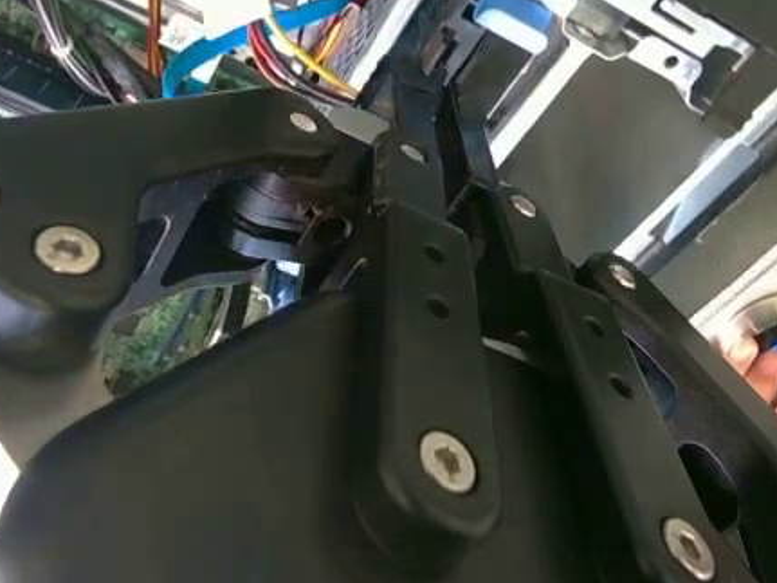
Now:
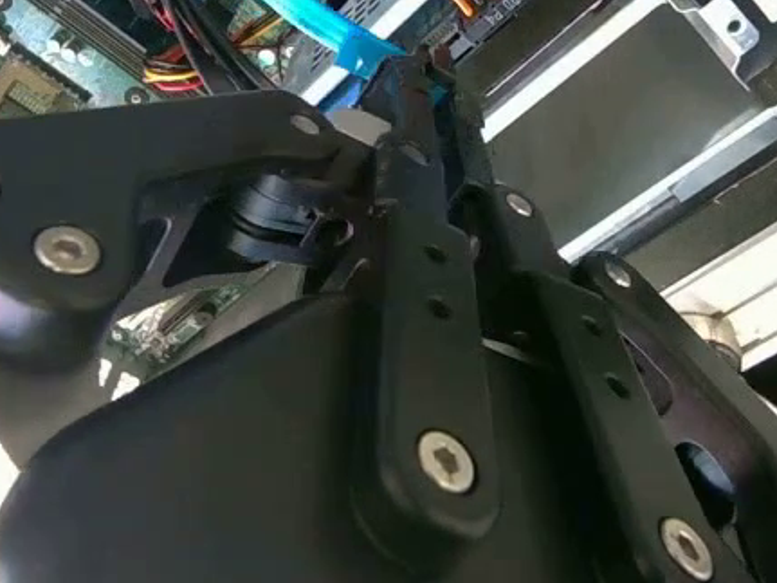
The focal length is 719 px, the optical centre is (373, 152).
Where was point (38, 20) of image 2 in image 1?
hidden
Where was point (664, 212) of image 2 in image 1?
[650, 257]
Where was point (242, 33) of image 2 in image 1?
hidden
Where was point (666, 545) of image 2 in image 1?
on the gripper
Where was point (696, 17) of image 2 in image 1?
[628, 60]
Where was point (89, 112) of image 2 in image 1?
on the gripper
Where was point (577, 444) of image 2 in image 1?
on the gripper
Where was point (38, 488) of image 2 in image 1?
on the gripper
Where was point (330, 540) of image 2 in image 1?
on the gripper
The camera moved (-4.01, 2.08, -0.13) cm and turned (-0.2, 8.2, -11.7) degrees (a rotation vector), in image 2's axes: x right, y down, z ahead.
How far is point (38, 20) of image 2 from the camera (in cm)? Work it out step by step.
In image 1: hidden, so can't triangulate
Depth by eye ≈ 33.1 cm
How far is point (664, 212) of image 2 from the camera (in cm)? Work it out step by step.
In image 1: (650, 257)
Lens distortion: small
Corrected for the turn = (650, 257) rotated by (0.2, -8.2, 11.7) degrees = (513, 292)
Disparity in x = 513 - 664 = -151 px
Pixels from centre = 513 - 373 = 140 px
Depth = (focal length × move right - pixels from centre × move ahead) / disparity = (719 × (-4.01) - 140 × (-0.13)) / (-151) = (-2883.19 - (-18.2)) / (-151) = -2864.99 / (-151) = 19.0 cm
